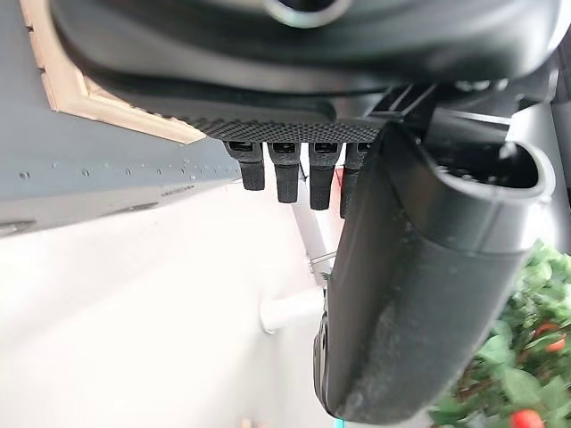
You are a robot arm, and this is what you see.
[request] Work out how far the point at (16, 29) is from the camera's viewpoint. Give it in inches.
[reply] 14.9 inches
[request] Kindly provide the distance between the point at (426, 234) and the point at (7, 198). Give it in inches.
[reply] 19.1 inches
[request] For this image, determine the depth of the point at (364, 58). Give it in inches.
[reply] 1.8 inches
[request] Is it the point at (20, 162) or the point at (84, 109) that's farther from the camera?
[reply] the point at (84, 109)
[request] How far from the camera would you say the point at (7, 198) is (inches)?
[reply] 13.1 inches
